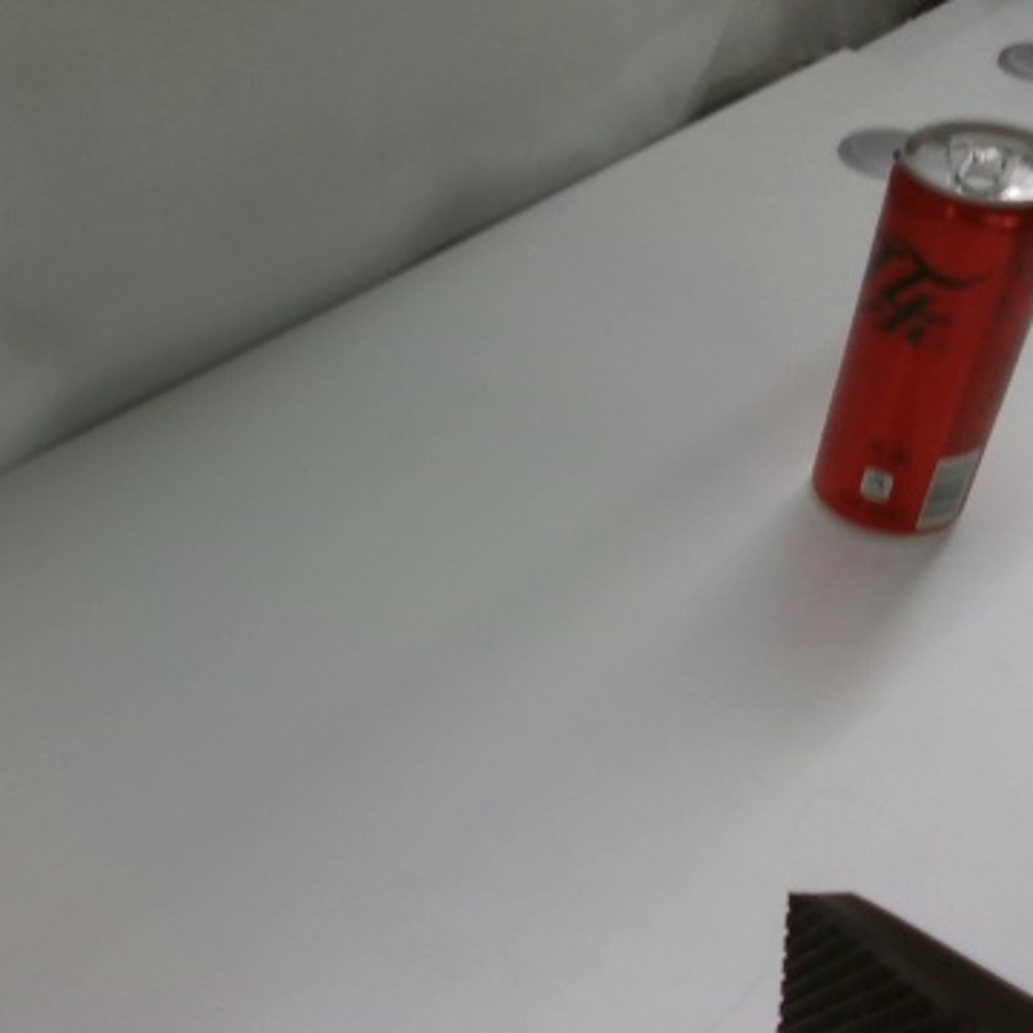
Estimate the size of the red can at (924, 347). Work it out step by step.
True size: about 13.8 cm
Edge pixels: (862, 524), (1003, 127)
Apparent size = sqrt((1003 - 862)^2 + (524 - 127)^2) = 421 px
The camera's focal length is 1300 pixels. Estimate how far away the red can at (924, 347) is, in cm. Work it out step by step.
Distance = focal length * true size / apparent size = 1300 * 13.8 / 421 = 42.6 cm
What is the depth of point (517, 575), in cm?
46.0
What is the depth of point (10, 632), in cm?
47.4
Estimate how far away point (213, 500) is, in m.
0.505
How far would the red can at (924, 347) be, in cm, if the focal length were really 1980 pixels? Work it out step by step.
Distance = focal length * true size / apparent size = 1980 * 13.8 / 421 = 64.9 cm
